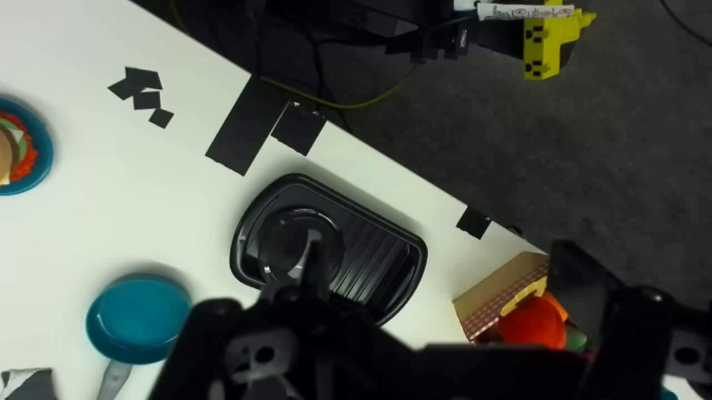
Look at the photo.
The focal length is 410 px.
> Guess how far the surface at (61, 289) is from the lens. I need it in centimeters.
47.2 cm, roughly.
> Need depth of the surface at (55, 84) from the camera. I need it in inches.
16.4 in, roughly.
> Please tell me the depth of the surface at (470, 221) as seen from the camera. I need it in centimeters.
Somewhere near 58.0 cm.
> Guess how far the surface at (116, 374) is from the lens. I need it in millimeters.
Looks like 505 mm.
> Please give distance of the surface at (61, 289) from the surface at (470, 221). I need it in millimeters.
approx 519 mm
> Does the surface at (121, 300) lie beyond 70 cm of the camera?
No.
